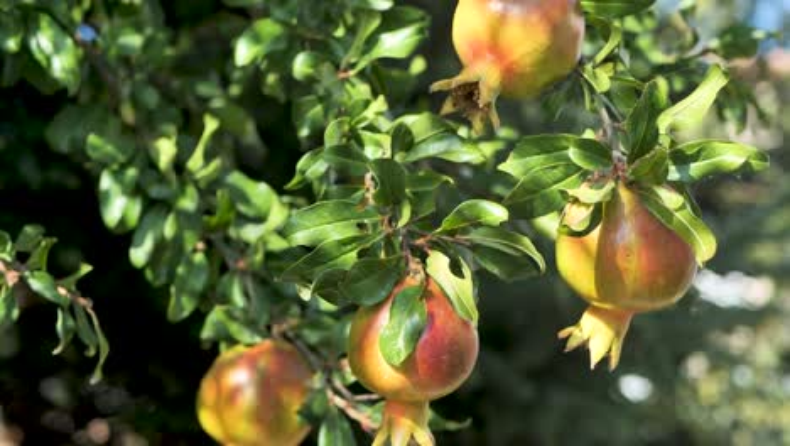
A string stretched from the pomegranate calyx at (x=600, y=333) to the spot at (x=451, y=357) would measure 0.088 m.
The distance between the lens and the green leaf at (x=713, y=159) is 0.913 m.
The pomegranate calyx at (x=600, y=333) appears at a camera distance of 0.925 m.
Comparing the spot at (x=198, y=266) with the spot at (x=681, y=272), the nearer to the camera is the spot at (x=681, y=272).
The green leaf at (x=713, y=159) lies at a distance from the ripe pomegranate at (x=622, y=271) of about 0.089 m.
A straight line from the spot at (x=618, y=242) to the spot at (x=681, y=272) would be 0.038 m long.
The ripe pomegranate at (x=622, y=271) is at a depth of 0.872 m.
